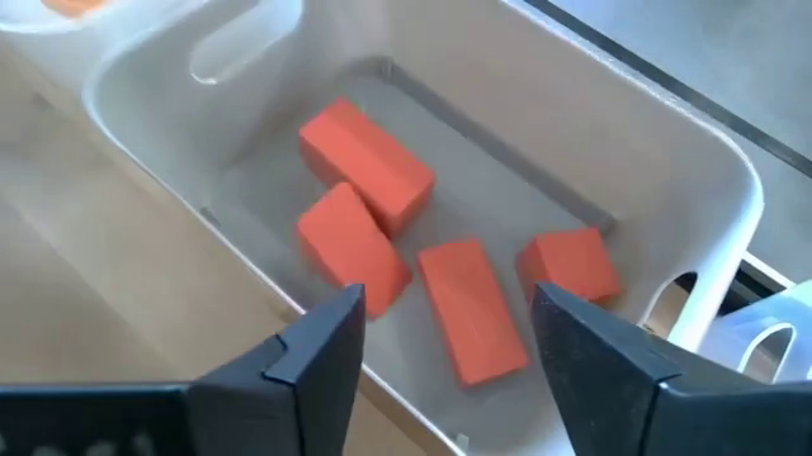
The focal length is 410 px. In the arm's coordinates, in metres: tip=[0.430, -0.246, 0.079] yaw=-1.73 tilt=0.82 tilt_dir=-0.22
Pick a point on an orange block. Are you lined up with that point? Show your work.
Orange block: pixel (486, 348)
Where the gripper would land if lowered straight down: (424, 356)
Offset right in the image ≈ 0.023 m
Offset up in the image ≈ 0.000 m
Image right, in the arm's axes = (cos(yaw), sin(yaw)) = (cos(-1.73), sin(-1.73)) = (-0.159, -0.987)
Image up, in the arm's axes = (-sin(yaw), cos(yaw)) = (0.987, -0.159)
Move = offset right · image right + offset up · image up = 0.023 · (-0.159, -0.987) + 0.000 · (0.987, -0.159) = (-0.004, -0.023) m
New position = tip + move = (0.430, -0.246) + (-0.004, -0.023) = (0.426, -0.269) m
Distance to move = √((-0.004)² + (-0.023)²) = 0.023 m
Lined up (within 0.02 m)? 0.023 ≥ 0.02, so no
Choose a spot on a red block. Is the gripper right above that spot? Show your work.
Red block: pixel (350, 252)
Where the gripper would land if lowered straight down: (424, 356)
Offset right in the image ≈ -0.034 m
Offset up in the image ≈ 0.035 m
Image right, in the arm's axes = (cos(yaw), sin(yaw)) = (cos(-1.73), sin(-1.73)) = (-0.159, -0.987)
Image up, in the arm's axes = (-sin(yaw), cos(yaw)) = (0.987, -0.159)
Move = offset right · image right + offset up · image up = -0.034 · (-0.159, -0.987) + 0.035 · (0.987, -0.159) = (0.040, 0.028) m
New position = tip + move = (0.430, -0.246) + (0.040, 0.028) = (0.470, -0.218) m
Distance to move = √(0.040² + 0.028²) = 0.049 m
Lined up (within 0.02 m)? 0.049 ≥ 0.02, so no
